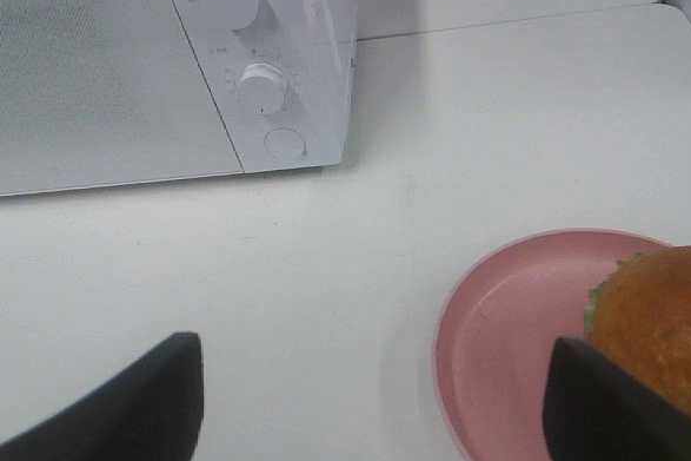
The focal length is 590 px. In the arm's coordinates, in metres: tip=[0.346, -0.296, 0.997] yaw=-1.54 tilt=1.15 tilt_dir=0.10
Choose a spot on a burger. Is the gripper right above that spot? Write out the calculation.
Burger: at (683, 316)
Where the gripper would land: below the image
Gap right in the image ≈ 0.118 m
Gap up in the image ≈ 0.085 m
Image right, in the arm's axes = (cos(yaw), sin(yaw)) = (cos(-1.54), sin(-1.54)) = (0.031, -1.000)
Image up, in the arm's axes = (-sin(yaw), cos(yaw)) = (1.000, 0.031)
Move = gap right · image right + gap up · image up = 0.118 · (0.031, -1.000) + 0.085 · (1.000, 0.031) = (0.089, -0.115) m
Target = tip + move = (0.346, -0.296) + (0.089, -0.115) = (0.435, -0.411) m
Length of the move = √(0.089² + (-0.115)²) = 0.145 m
Lined up (within 0.02 m)? 0.145 ≥ 0.02, so no
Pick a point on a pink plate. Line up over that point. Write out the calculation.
Pink plate: at (506, 353)
Where the gripper would land: below the image
Gap right in the image ≈ 0.055 m
Gap up in the image ≈ 0.144 m
Image right, in the arm's axes = (cos(yaw), sin(yaw)) = (cos(-1.54), sin(-1.54)) = (0.031, -1.000)
Image up, in the arm's axes = (-sin(yaw), cos(yaw)) = (1.000, 0.031)
Move = gap right · image right + gap up · image up = 0.055 · (0.031, -1.000) + 0.144 · (1.000, 0.031) = (0.146, -0.051) m
Target = tip + move = (0.346, -0.296) + (0.146, -0.051) = (0.492, -0.347) m
Length of the move = √(0.146² + (-0.051)²) = 0.155 m
Already lined up (within 0.02 m)? 0.155 ≥ 0.02, so no
